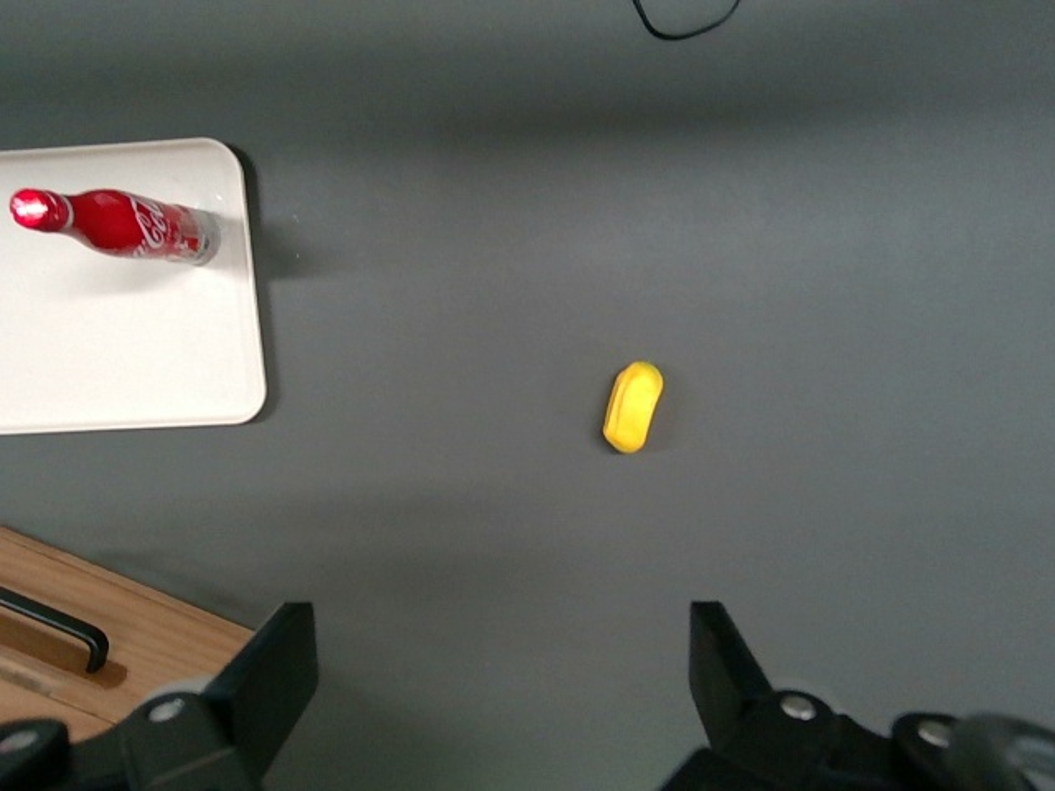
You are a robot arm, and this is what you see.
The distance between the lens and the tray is 24.3 inches.
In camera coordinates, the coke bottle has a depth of 18.5 inches.
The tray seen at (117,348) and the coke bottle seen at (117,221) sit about 7.7 inches from each other.
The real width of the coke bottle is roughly 2.0 inches.
